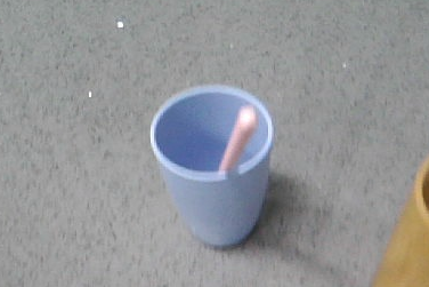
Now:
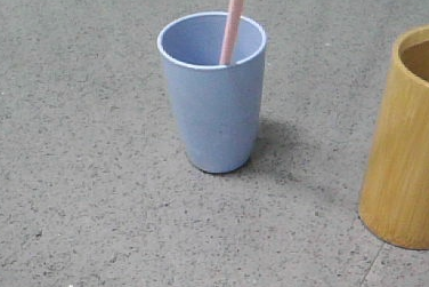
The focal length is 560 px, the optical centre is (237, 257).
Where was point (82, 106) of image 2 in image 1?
[74, 151]
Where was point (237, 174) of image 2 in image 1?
[240, 248]
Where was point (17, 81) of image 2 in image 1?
[2, 115]
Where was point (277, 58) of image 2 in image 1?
[288, 86]
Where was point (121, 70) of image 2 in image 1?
[115, 100]
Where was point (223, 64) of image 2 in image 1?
[223, 171]
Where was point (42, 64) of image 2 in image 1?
[29, 91]
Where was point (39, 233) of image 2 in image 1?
out of view
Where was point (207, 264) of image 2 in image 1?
out of view
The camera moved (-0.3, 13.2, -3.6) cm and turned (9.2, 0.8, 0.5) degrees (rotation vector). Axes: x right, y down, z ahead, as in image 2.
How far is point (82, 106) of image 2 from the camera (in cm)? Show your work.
Match in image 1: (74, 151)
Lens distortion: small
Corrected for the turn = (74, 151) rotated by (-9.2, -0.8, -0.5) degrees = (68, 243)
Parallax in y = 243 - 106 = 137 px
Pixels from centre = 243 - 257 = -14 px
Depth = (focal length * move down - pixels from centre * move ahead) / parallax = (560 * 13.2 - (-14) * (-3.6)) / 137 = (7392 - 50.4) / 137 = 7341.6 / 137 = 53.6 cm
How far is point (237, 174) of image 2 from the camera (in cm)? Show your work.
Match in image 1: (240, 248)
Lens distortion: small
Corrected for the turn = (240, 248) rotated by (-9.2, -0.8, -0.5) degrees = (232, 338)
Parallax in y = 338 - 174 = 164 px
Pixels from centre = 338 - 257 = 81 px
Depth = (focal length * move down - pixels from centre * move ahead) / parallax = (560 * 13.2 - 81 * (-3.6)) / 164 = (7392 - (-291.6)) / 164 = 7683.6 / 164 = 46.9 cm
